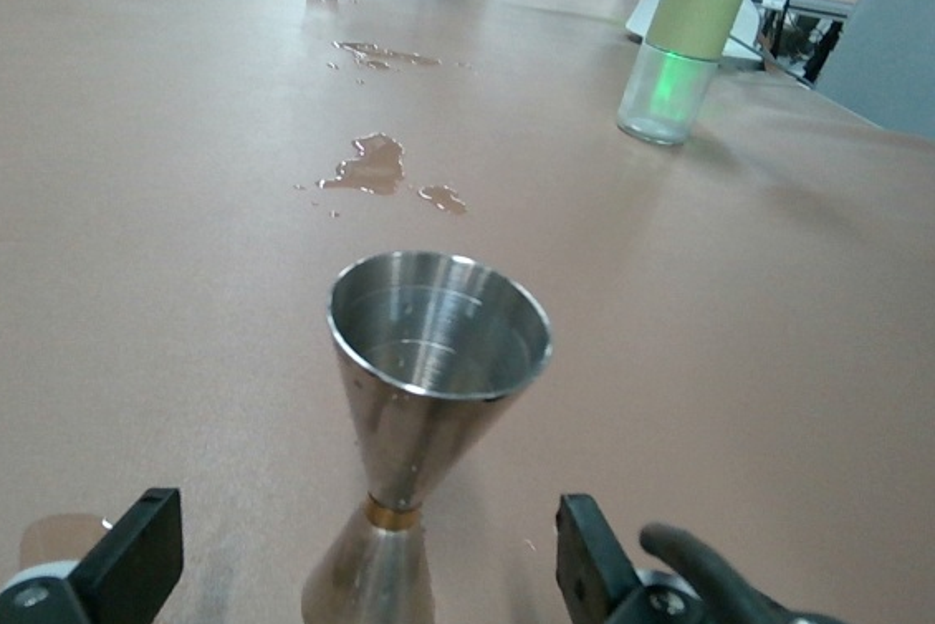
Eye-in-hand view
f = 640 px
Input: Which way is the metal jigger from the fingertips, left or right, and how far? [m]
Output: 0.018 m right, approximately.
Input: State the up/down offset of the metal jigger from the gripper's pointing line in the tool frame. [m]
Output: A correction of 0.050 m up.
